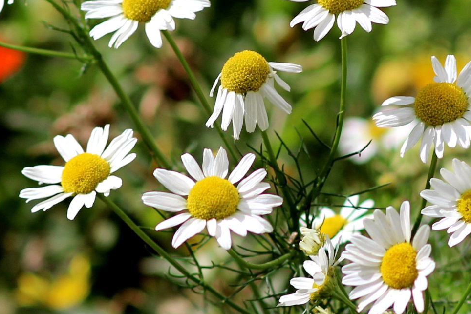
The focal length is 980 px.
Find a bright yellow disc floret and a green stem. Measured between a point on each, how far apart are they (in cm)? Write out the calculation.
Bright yellow disc floret: pixel (440, 103), depth ≈ 20.5 cm
Green stem: pixel (180, 267), depth ≈ 21.2 cm
Gap across the image ≈ 6.5 cm
Depth gap = 21.2 - 20.5 = 0.7 cm
Distance = √(gap across the image² + depth gap²) = √(6.5² + 0.7²) = 6.5 cm
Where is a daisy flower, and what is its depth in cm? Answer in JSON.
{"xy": [214, 198], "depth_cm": 20.0}
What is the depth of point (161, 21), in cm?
21.4
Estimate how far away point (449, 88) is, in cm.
20.7
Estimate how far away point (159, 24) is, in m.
0.213
